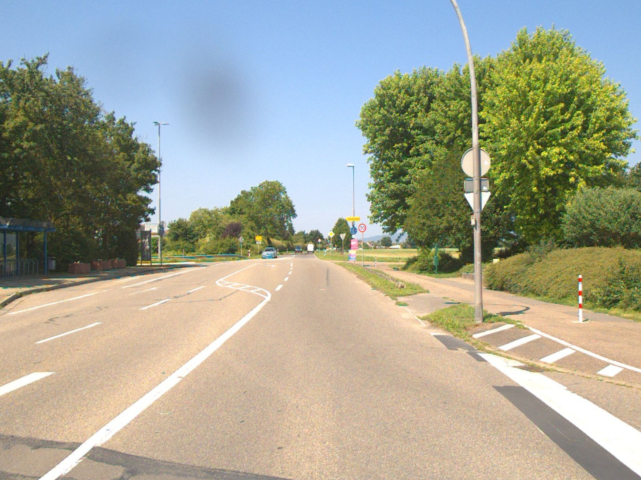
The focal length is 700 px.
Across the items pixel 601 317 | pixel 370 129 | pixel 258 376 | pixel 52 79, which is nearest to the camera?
pixel 258 376

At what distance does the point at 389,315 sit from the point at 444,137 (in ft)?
109

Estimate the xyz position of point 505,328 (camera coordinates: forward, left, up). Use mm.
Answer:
(13223, -3524, -1599)

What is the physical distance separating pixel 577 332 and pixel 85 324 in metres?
9.56

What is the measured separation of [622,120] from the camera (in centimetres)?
3598

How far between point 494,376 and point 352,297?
41.6 feet

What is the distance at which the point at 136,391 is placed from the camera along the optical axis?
745 centimetres

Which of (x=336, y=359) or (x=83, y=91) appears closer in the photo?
(x=336, y=359)

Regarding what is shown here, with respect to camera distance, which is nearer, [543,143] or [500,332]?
[500,332]

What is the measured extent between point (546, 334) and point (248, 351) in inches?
209

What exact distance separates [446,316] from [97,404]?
9173 millimetres

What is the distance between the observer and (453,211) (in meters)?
40.2

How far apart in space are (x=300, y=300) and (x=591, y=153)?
2257 cm

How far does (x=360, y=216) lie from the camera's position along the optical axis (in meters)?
58.4

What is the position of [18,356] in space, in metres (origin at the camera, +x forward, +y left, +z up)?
(10.22, 4.32, -1.60)

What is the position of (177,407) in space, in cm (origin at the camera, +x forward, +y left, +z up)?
(679, 138, -154)

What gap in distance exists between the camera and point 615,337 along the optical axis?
37.9ft

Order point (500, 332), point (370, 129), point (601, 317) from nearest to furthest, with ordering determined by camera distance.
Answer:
point (500, 332) < point (601, 317) < point (370, 129)

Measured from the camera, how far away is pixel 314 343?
37.4 ft

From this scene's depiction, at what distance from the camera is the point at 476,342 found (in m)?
11.7

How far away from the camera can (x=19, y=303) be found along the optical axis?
21.2 metres

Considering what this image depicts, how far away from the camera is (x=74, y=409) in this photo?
6695 millimetres
